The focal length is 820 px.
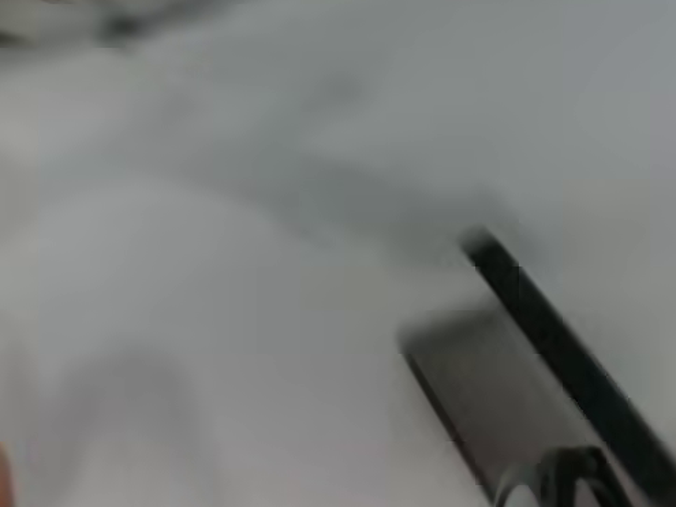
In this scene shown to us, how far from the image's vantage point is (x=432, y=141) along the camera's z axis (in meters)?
0.661

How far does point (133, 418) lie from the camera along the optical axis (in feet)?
1.598

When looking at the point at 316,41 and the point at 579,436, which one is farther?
the point at 316,41

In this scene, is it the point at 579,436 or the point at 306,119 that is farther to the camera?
the point at 306,119

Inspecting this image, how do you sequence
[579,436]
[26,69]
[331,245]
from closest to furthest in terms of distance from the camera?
[579,436]
[331,245]
[26,69]

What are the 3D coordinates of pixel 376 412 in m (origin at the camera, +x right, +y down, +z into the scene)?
(0.022, 0.091, 0.474)

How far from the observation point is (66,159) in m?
0.691

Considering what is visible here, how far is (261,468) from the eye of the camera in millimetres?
455

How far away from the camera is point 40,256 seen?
0.601 metres

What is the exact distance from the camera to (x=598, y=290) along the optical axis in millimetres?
524

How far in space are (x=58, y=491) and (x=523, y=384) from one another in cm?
26.7

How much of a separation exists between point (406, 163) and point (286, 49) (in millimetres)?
219

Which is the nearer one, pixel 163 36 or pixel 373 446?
pixel 373 446

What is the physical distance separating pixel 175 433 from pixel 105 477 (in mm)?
44

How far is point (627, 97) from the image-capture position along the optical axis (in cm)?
68.0

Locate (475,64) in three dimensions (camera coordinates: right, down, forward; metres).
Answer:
(0.122, -0.167, 0.738)

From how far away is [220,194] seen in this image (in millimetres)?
637

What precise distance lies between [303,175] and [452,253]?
14.5 cm

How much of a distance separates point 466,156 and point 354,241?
0.409 feet

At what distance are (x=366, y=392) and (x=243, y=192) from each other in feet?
0.717

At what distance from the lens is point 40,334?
545 mm

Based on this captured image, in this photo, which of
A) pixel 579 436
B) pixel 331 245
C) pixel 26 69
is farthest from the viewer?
pixel 26 69

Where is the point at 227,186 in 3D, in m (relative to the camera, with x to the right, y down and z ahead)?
(-0.086, -0.052, 0.643)
